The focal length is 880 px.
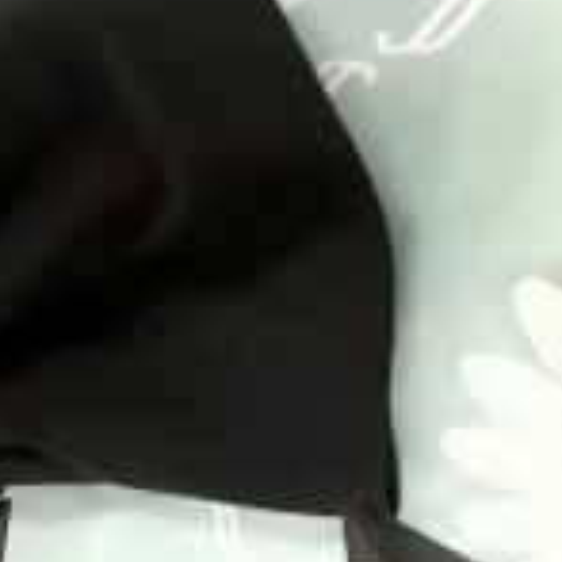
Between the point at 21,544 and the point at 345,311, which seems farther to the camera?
the point at 21,544

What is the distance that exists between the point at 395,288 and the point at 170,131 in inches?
2.70

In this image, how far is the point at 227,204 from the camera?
0.23m

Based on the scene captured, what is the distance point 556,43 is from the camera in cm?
18.7

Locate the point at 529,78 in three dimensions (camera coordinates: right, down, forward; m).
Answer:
(0.050, -0.041, 0.191)

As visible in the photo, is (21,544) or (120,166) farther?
(21,544)

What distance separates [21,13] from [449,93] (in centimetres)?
11.3

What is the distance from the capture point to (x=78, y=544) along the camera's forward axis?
31.4 centimetres

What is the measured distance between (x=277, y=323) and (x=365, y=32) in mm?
75

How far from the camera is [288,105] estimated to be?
212 millimetres

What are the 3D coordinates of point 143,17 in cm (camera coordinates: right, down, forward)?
(-3.4, -6.5, 21.8)

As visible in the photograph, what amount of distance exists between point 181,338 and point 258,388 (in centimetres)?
2.6

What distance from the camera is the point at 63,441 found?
0.28 meters

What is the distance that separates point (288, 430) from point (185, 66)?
0.10m

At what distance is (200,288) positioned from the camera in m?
0.24

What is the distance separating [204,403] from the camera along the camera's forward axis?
251mm

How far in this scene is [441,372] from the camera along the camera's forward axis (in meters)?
0.22

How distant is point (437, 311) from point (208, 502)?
0.10 metres

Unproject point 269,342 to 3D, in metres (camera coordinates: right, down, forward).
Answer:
(-0.003, 0.016, 0.235)

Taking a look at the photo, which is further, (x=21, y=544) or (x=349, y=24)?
(x=21, y=544)

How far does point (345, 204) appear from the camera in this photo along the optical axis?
21.6cm
